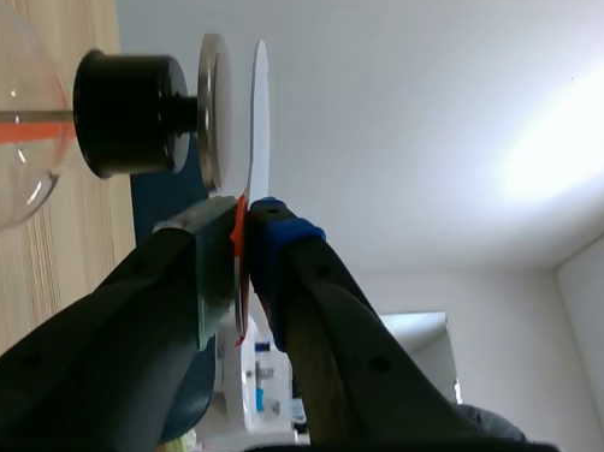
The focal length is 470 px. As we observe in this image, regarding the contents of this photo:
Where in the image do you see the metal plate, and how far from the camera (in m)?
(208, 112), 0.125 m

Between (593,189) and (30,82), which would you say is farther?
(593,189)

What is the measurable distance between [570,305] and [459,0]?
2296mm

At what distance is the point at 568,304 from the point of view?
9.433ft

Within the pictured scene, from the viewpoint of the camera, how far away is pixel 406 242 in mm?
2583

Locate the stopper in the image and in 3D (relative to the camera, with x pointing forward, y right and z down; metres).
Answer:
[132, 114], at (0.128, -0.047, -0.031)

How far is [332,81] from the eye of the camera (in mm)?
1475

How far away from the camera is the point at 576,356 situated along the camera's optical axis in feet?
9.195

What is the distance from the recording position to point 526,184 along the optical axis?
2091 mm

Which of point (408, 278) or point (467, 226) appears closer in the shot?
point (467, 226)

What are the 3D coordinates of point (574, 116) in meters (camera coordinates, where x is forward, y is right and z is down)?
(1.678, 0.974, -0.394)

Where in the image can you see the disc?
(260, 112)

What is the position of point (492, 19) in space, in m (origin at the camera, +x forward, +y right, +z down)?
(1.287, 0.530, -0.573)

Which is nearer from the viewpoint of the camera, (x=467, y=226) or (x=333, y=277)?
(x=333, y=277)

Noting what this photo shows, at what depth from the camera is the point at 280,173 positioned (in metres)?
1.949

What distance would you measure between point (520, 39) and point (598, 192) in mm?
1160

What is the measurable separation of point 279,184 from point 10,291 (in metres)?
1.757

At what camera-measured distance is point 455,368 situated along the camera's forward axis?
2.805 metres

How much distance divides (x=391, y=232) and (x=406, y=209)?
0.806 ft

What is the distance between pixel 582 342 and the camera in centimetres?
276.8
